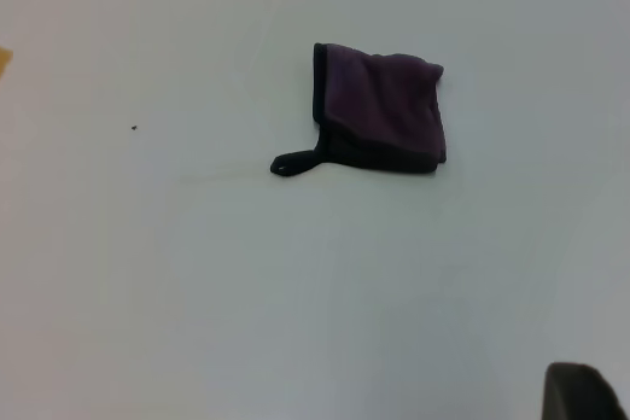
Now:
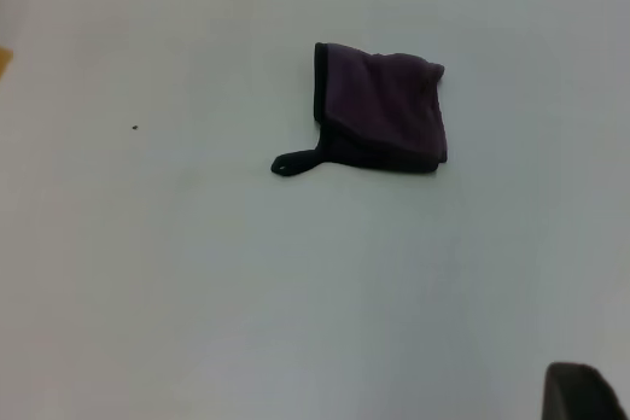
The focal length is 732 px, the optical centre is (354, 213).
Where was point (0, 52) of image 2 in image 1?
[0, 52]
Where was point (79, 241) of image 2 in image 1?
[77, 242]
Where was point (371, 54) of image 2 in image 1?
[370, 55]
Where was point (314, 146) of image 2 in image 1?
[313, 147]
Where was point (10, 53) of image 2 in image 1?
[9, 54]
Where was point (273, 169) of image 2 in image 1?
[272, 169]
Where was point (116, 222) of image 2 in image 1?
[115, 222]
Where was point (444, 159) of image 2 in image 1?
[443, 159]
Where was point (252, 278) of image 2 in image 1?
[251, 278]
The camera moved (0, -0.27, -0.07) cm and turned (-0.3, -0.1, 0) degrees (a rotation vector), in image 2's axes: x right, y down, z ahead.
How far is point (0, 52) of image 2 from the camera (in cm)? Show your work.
In image 1: (0, 52)
Lens distortion: small
With the camera's turn undone = (0, 52) rotated by (0.3, 0.1, 0) degrees = (1, 48)
Shift in y = 48 - 52 = -4 px, too small to triangulate
Depth by eye ≈ 61.7 cm
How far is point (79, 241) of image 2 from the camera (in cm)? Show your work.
In image 1: (77, 242)
Lens distortion: small
With the camera's turn undone = (77, 242) rotated by (0.3, 0.1, 0) degrees = (79, 238)
Shift in y = 238 - 241 = -3 px, too small to triangulate
Depth by eye ≈ 52.7 cm
